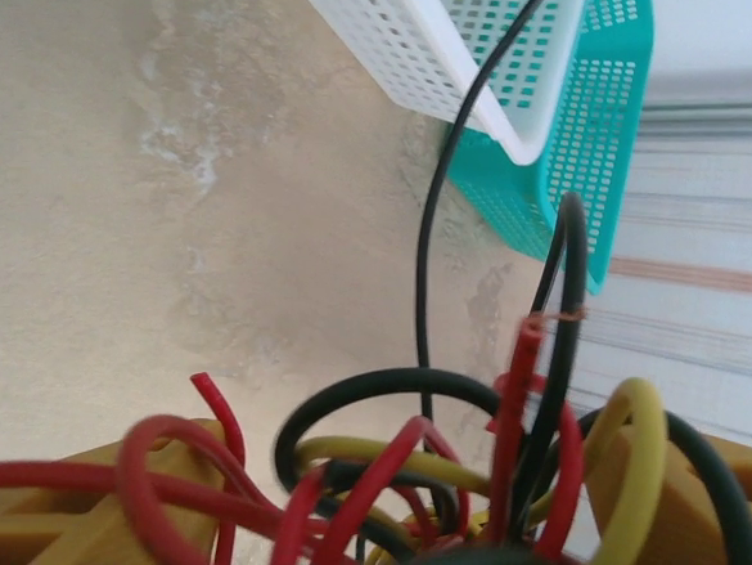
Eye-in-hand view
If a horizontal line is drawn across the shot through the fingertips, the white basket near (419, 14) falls above it.
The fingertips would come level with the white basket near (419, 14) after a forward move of 15.7 centimeters.
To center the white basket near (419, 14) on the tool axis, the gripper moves 0.8 centimeters right and 7.0 centimeters up.
